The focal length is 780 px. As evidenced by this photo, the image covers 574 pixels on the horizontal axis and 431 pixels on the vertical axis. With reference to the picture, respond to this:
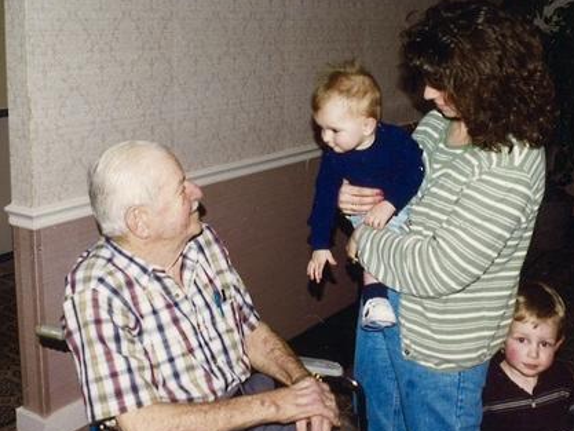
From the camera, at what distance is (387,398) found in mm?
2013

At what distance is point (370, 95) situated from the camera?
233 cm

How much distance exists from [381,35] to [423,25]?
2.78m

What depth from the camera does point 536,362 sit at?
213 centimetres

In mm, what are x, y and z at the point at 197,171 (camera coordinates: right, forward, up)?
(-373, 3302, 185)

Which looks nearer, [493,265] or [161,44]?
[493,265]

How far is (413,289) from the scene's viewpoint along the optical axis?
5.77 ft

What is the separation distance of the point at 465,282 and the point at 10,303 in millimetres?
3407

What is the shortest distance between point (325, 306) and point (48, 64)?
7.51 ft

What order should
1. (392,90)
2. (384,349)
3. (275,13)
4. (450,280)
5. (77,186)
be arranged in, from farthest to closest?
1. (392,90)
2. (275,13)
3. (77,186)
4. (384,349)
5. (450,280)

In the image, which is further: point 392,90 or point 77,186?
point 392,90

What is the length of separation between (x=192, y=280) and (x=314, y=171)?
222cm

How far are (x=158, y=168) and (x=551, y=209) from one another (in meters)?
4.55

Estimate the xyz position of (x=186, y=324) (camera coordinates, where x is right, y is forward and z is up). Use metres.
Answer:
(-0.23, 1.82, -0.25)

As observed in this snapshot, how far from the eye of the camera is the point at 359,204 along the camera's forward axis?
223 cm

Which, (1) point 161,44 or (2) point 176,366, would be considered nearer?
(2) point 176,366

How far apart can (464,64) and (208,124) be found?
184cm

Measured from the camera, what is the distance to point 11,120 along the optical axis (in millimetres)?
2635

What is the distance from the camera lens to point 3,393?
3.50 m

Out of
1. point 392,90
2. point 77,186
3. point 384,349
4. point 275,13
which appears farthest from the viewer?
point 392,90

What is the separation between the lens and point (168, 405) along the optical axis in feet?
5.61

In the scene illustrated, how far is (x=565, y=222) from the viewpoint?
19.3 feet

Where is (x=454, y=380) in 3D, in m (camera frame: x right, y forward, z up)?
(0.39, 1.82, -0.38)
